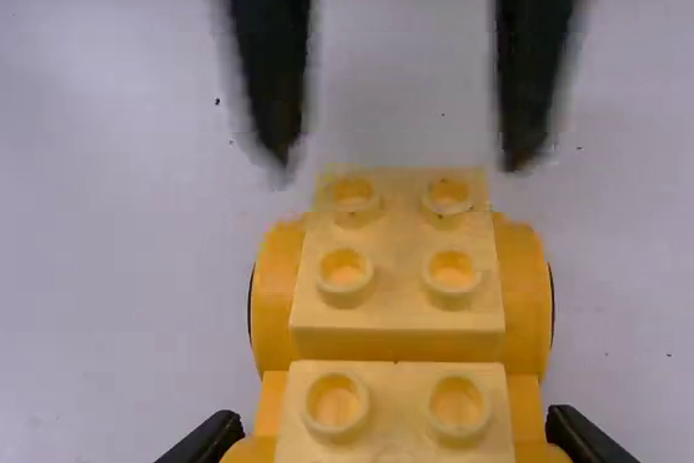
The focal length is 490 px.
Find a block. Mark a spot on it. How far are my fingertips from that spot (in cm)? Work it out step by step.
Where the fingertips would meet: at (399, 437), depth ≈ 9.5 cm
Block: at (396, 461), depth ≈ 6.2 cm
Ahead = object depth − fingertip depth = 6.2 − 9.5 = -3.3 cm
Right of the fingertips ≈ -0.1 cm
Down from the fingertips ≈ -0.9 cm
Straight-line distance = √(ahead² + right² + down²) = √((-3.3)² + (-0.1)² + (-0.9)²) = 3.4 cm
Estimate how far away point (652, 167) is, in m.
0.150
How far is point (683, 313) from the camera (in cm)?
12.0
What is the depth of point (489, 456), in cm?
6.3
